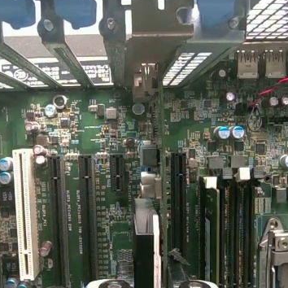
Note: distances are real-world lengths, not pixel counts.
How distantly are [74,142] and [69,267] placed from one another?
86 millimetres

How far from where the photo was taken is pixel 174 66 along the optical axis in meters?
0.148

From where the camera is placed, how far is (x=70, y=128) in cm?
21.5

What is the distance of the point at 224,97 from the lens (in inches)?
8.55

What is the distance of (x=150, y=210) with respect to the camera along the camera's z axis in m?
0.152

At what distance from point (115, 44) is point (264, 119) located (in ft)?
0.466

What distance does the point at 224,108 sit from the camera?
21.9 centimetres

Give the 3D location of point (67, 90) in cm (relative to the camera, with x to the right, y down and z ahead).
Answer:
(-5.0, -3.6, 21.3)

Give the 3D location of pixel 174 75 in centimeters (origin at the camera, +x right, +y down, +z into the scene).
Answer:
(1.6, -3.6, 17.4)

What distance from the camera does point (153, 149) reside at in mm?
159

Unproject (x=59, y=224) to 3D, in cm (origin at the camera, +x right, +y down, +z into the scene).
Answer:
(-5.7, 5.5, 21.4)

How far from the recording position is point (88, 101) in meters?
0.215

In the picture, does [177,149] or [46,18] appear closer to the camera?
[46,18]

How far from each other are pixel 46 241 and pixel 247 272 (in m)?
0.142

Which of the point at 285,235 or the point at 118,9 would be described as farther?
the point at 285,235

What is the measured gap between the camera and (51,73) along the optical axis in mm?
199

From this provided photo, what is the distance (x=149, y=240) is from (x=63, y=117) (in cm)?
11.1

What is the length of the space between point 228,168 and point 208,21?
0.399ft

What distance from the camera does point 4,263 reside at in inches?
8.32

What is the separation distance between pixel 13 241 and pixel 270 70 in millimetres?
204
